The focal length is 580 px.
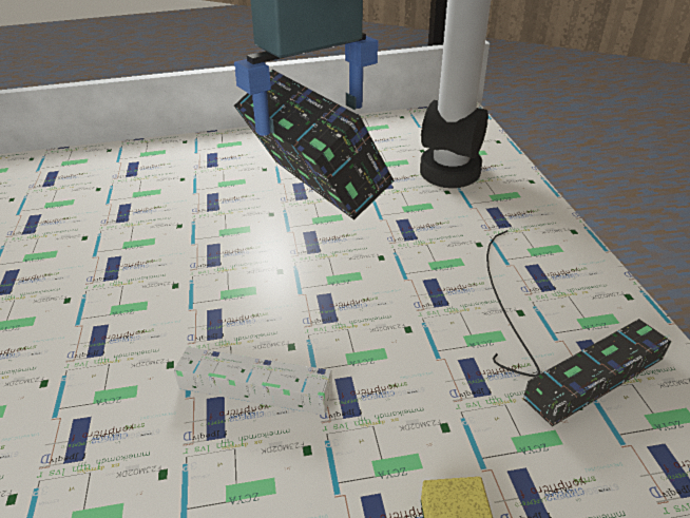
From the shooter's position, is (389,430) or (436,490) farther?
(389,430)

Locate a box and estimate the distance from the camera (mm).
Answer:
(254, 380), 691 mm

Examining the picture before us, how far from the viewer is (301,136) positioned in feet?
1.832

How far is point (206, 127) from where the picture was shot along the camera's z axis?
1.300 m

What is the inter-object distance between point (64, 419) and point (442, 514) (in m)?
0.465

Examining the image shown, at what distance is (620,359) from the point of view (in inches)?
27.81

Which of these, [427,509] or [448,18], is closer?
[427,509]

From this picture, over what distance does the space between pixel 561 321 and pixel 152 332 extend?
0.576m

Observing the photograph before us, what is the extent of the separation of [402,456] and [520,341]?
0.242m

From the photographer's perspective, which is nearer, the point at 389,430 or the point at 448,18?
the point at 389,430

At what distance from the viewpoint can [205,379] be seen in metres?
0.702

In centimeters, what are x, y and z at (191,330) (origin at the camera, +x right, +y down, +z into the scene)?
(-21.9, 10.2, 81.1)

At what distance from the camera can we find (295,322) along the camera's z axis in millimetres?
819

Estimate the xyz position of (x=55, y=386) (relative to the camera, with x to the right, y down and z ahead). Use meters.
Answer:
(-0.378, 0.167, 0.737)

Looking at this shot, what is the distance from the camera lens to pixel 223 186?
3.662 feet

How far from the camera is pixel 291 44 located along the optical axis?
0.525 m

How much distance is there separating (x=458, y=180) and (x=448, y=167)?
32 millimetres

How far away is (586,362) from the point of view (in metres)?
0.704
